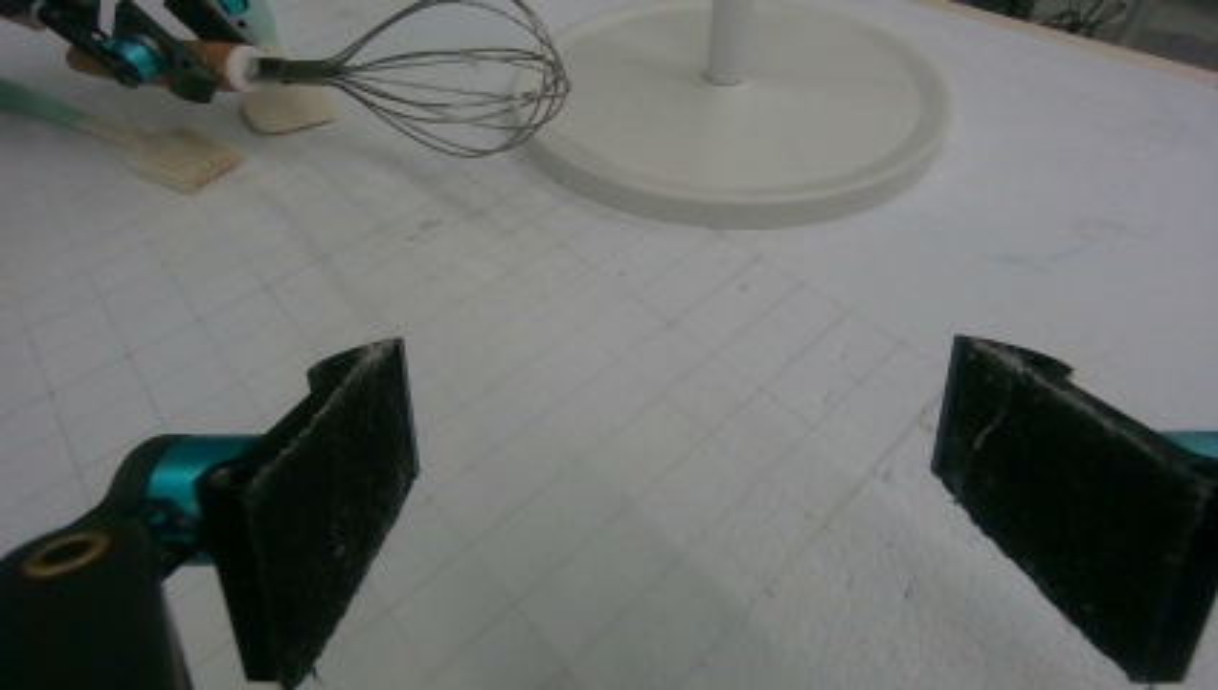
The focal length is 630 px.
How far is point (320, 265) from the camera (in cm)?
23.9
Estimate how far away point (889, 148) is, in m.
0.259
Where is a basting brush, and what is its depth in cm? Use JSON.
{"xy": [179, 159], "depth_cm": 27.9}
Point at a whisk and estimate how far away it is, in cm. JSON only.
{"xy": [466, 93], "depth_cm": 32.7}
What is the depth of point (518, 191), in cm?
26.7
